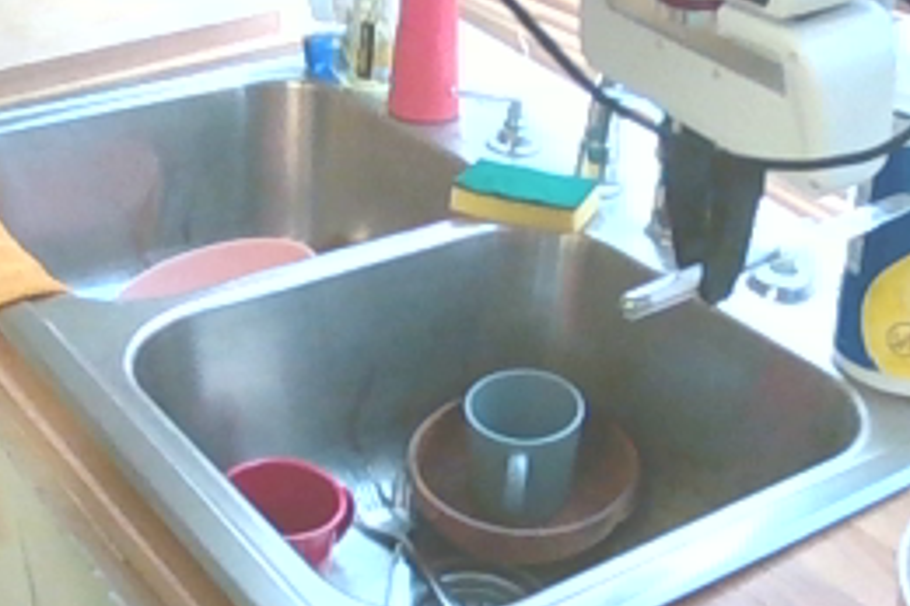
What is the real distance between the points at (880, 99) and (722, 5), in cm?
7.8
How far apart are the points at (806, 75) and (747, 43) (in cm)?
5.1
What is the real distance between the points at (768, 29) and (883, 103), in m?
0.059
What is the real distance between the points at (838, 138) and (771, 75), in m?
0.043
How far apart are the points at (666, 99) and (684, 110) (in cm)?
1.5
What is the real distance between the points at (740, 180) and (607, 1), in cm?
11.6
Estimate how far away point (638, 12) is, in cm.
67.6
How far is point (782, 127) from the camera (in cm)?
60.0
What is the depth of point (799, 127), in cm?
58.6
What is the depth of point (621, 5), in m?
0.688
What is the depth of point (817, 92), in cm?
56.7
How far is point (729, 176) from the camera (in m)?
0.665
